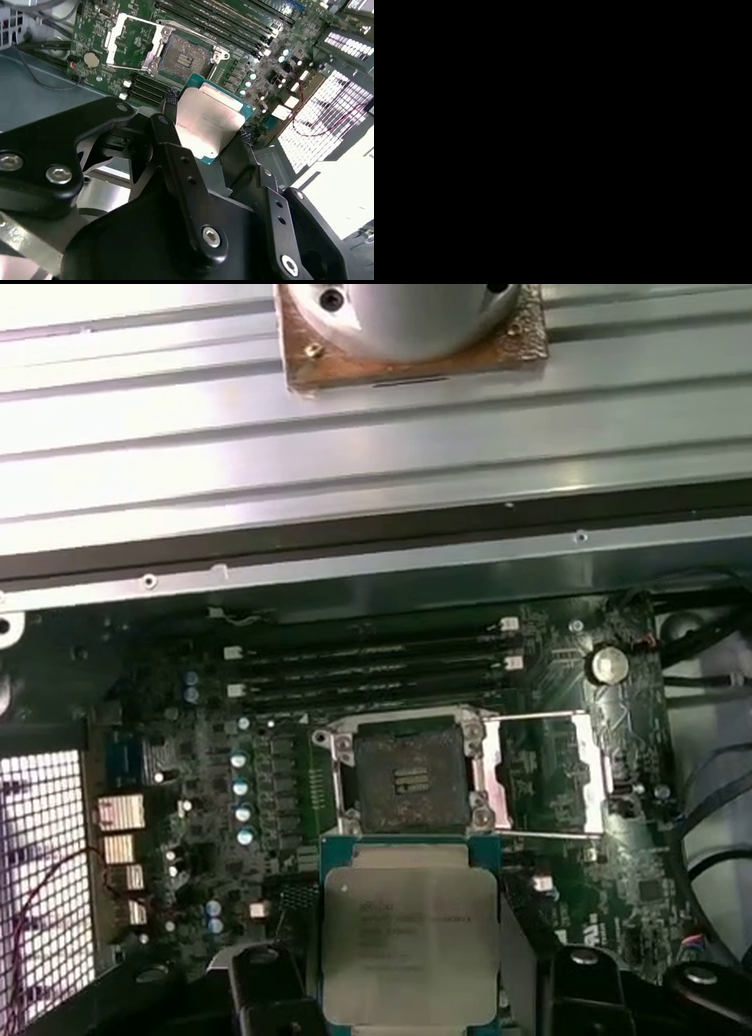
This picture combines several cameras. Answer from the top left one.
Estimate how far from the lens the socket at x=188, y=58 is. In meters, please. approx. 0.306m
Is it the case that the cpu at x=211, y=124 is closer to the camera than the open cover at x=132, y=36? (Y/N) Y
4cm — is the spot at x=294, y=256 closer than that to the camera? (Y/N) N
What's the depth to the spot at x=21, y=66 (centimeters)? approx. 30.1cm
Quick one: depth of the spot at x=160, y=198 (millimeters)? approx. 74mm
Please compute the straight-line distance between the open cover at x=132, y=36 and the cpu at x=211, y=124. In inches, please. approx. 8.2in
